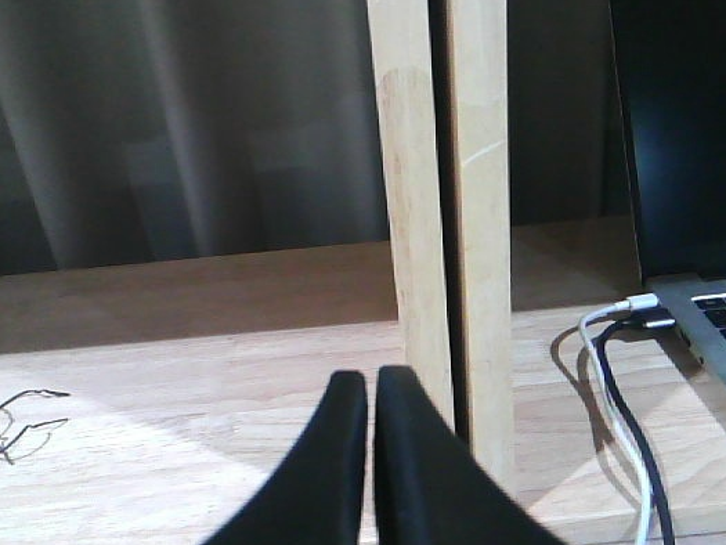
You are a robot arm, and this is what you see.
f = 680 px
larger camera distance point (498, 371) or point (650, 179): point (650, 179)
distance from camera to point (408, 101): 215 mm
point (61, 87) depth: 590 mm
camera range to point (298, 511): 77 mm
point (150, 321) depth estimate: 496 mm
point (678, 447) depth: 333 mm
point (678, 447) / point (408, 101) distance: 226 mm
